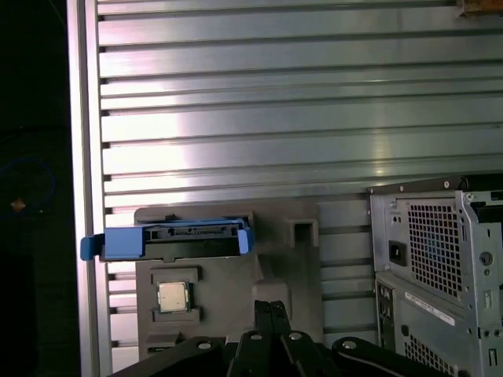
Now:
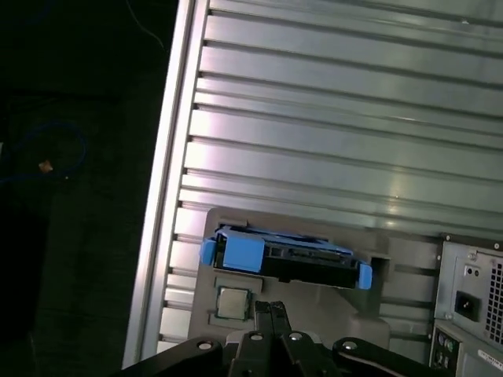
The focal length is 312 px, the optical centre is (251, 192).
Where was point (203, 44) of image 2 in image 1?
[100, 51]
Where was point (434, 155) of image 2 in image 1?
[346, 113]
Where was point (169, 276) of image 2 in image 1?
[110, 282]
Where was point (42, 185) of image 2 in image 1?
[18, 224]
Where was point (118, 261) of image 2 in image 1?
hidden
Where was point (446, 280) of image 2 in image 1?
[379, 233]
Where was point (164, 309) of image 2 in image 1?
[111, 316]
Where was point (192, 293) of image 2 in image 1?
[135, 295]
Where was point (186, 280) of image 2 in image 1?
[128, 284]
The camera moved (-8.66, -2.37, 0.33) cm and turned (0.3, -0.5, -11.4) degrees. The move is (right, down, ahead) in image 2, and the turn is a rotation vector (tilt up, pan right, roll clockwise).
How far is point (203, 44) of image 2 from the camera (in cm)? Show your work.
Match in image 1: (100, 51)
Lens distortion: small
Without the rotation = (100, 51) rotated by (-0.3, 0.5, 11.4) degrees = (134, 27)
Shift in x = 134 - 203 = -69 px
Pixels from centre = 134 - 251 = -117 px
Depth = (focal length * move right - pixels from centre * move ahead) / shift = (312 * (-8.66) - (-117) * 0.33) / (-69) = (-2701.92 - (-38.61)) / (-69) = -2663.31 / (-69) = 38.6 cm
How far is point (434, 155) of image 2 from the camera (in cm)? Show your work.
Match in image 1: (346, 113)
Lens distortion: small
Without the rotation = (346, 113) rotated by (-0.3, 0.5, 11.4) degrees = (362, 135)
Shift in x = 362 - 434 = -72 px
Pixels from centre = 362 - 251 = 111 px
Depth = (focal length * move right - pixels from centre * move ahead) / shift = (312 * (-8.66) - 111 * 0.33) / (-72) = (-2701.92 - 36.63) / (-72) = -2738.55 / (-72) = 38.0 cm
